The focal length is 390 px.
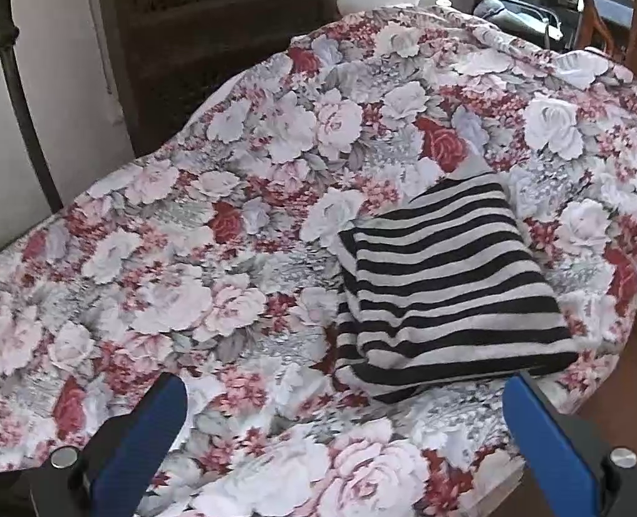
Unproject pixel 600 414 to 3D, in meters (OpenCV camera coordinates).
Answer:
(0.585, 0.326, 0.588)

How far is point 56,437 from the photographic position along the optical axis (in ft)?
1.016

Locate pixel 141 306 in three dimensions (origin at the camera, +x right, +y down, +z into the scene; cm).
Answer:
(-22.5, 6.0, 44.7)

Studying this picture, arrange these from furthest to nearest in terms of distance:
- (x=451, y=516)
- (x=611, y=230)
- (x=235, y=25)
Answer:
(x=235, y=25), (x=611, y=230), (x=451, y=516)

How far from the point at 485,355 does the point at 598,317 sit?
0.155m

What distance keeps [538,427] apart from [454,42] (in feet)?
2.040

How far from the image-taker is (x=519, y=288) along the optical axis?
1.014 feet

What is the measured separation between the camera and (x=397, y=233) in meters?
0.425

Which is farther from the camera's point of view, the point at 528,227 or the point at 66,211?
the point at 66,211

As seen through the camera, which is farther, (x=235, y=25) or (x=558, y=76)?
(x=235, y=25)

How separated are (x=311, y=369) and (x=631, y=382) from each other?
0.793 meters

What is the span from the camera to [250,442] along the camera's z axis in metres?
0.309

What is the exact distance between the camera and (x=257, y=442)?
1.013 ft

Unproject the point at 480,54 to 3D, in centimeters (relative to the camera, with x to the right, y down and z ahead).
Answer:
(25.2, -32.5, 50.3)

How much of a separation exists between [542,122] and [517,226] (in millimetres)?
159

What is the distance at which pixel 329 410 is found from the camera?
0.306 metres

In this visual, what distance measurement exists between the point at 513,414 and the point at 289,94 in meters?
0.571

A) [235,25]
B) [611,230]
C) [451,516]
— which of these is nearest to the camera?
[451,516]

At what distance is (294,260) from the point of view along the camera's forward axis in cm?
49.5

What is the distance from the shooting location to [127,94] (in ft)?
2.425

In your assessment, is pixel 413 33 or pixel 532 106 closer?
pixel 532 106

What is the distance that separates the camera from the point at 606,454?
2.31 inches

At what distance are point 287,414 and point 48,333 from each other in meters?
0.350
